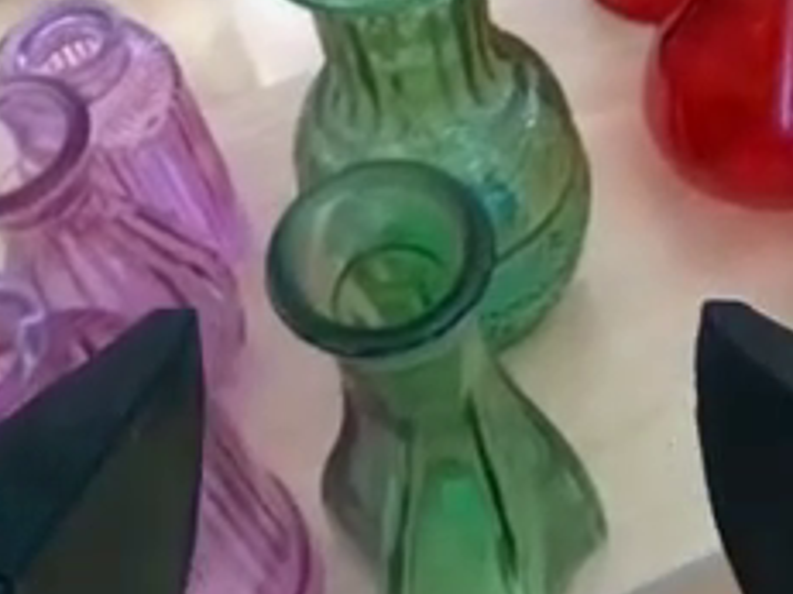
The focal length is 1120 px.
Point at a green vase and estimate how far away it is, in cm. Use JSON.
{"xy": [423, 84], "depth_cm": 23.2}
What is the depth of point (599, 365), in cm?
29.7
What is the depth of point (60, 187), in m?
0.220
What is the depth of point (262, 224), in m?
0.348
